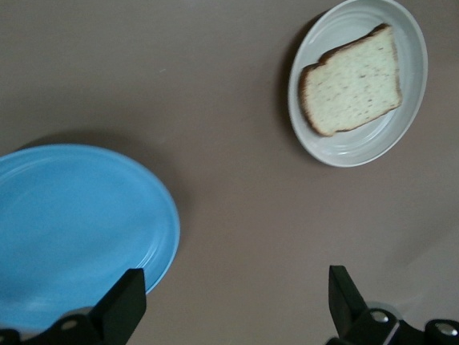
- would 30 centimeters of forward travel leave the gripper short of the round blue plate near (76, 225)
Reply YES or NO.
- NO
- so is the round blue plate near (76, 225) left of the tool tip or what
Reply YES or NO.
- YES
